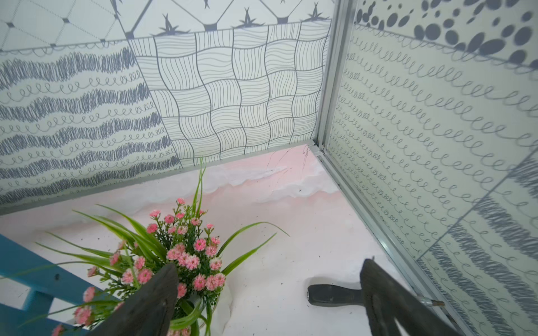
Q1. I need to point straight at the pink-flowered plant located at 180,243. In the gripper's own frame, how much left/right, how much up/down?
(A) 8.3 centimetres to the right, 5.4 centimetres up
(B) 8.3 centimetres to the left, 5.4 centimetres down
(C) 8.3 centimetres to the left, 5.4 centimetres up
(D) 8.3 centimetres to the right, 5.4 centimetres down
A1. (B) 8.3 centimetres to the left, 5.4 centimetres down

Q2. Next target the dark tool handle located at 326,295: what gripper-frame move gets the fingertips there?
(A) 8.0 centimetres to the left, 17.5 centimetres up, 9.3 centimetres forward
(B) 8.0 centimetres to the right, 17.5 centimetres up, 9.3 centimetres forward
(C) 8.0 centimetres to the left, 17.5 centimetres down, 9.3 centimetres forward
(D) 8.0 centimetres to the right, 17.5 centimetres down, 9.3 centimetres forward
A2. (D) 8.0 centimetres to the right, 17.5 centimetres down, 9.3 centimetres forward

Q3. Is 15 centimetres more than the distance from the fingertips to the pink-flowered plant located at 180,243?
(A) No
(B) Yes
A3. (B) Yes

